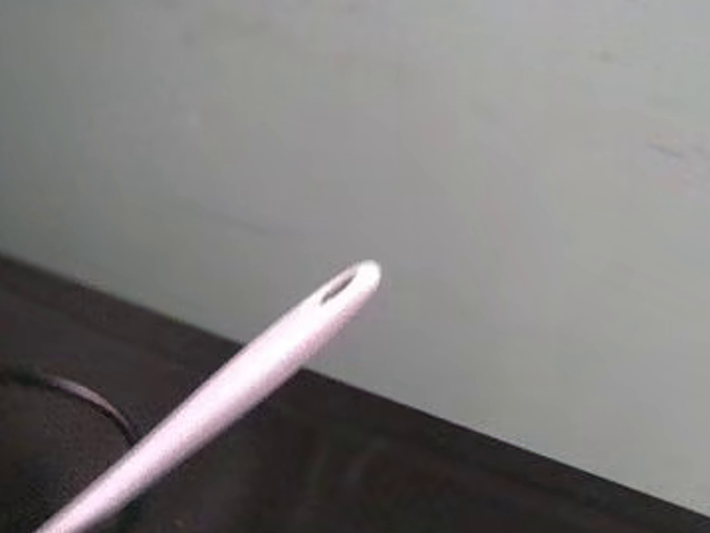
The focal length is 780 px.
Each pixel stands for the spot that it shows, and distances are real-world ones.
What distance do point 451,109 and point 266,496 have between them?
0.439 metres

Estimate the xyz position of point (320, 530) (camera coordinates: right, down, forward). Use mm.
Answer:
(-16, 121, 353)

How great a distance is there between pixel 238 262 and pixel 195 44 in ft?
0.719

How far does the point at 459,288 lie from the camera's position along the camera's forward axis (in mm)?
756

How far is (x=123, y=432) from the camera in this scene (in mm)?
227

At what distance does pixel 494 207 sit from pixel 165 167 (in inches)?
13.09

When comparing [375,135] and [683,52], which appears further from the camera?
[375,135]

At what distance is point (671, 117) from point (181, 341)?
450 millimetres

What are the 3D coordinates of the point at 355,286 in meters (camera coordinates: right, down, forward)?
(0.000, 0.005, 0.182)

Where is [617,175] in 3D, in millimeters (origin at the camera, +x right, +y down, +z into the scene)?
(227, -79, 686)

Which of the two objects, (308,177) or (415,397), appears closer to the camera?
(308,177)

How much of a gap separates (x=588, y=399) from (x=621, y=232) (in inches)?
6.72

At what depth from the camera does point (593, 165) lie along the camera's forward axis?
2.259 ft

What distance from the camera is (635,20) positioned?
64.3 cm

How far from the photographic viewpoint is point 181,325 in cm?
47.1

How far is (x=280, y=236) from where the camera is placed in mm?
787

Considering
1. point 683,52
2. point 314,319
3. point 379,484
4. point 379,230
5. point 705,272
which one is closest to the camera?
point 314,319

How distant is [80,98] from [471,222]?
0.415m

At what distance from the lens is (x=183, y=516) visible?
342mm

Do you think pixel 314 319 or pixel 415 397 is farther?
pixel 415 397

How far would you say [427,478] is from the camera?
40.4cm

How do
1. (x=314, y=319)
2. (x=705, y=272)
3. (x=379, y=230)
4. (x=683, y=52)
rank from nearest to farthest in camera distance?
(x=314, y=319)
(x=683, y=52)
(x=705, y=272)
(x=379, y=230)

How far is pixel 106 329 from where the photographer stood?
45.1 centimetres
